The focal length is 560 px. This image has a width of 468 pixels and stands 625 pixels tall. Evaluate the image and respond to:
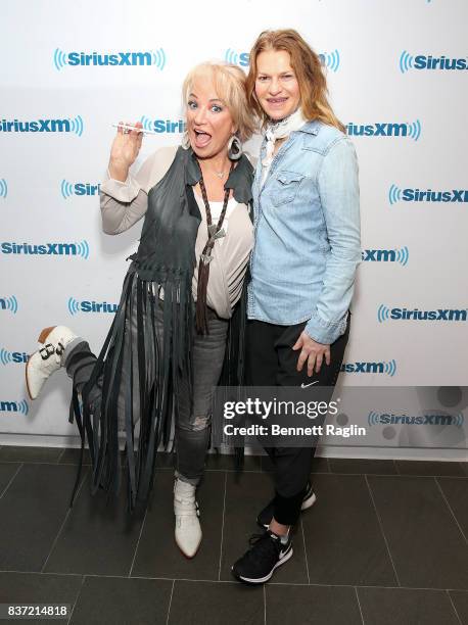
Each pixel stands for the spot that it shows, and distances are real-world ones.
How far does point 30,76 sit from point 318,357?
1.34m

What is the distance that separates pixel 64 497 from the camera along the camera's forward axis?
6.94ft

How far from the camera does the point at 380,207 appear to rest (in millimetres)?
1995

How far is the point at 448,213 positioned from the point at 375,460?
42.0 inches

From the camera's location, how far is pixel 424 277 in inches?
82.4

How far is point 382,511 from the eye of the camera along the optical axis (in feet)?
6.84

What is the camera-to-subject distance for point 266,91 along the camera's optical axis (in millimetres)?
1454

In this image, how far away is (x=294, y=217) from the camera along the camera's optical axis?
1467mm

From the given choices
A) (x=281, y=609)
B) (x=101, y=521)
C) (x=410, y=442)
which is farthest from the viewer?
(x=410, y=442)

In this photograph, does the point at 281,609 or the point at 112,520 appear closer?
the point at 281,609

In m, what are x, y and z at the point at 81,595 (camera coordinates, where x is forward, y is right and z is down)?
(1.70, -0.46, 0.86)

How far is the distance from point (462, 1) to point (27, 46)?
1414 mm

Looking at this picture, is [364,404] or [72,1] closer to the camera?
[72,1]

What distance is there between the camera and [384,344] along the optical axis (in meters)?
2.20

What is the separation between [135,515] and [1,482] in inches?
22.9

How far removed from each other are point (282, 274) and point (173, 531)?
1029 mm

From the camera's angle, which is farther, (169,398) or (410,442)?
(410,442)

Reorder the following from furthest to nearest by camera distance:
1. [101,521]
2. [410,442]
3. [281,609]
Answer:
[410,442]
[101,521]
[281,609]

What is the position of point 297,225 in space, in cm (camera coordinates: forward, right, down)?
(147, 17, -23)

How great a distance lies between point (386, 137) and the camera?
75.2 inches

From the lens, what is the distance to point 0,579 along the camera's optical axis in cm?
174

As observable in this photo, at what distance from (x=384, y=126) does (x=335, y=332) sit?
2.69 feet

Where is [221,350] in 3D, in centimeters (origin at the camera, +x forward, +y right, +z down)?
(181, -4, 12)
